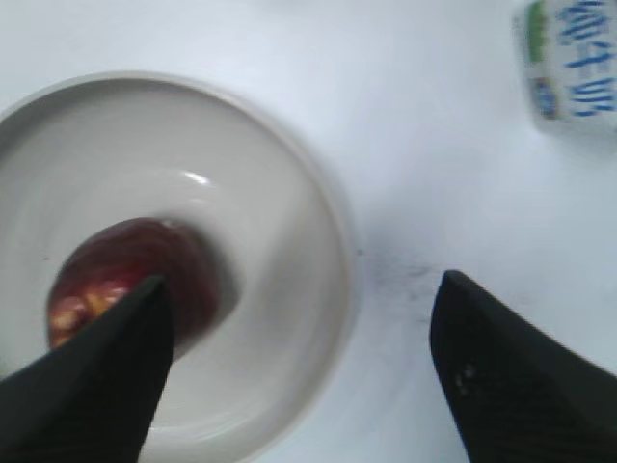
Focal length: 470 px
Operator: With respect to the gripper, is the plate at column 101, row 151 located on the left or on the right?
Robot: Left
Operator: How far back from the lens is the plate, in centimeters?
Robot: 24.4 centimeters
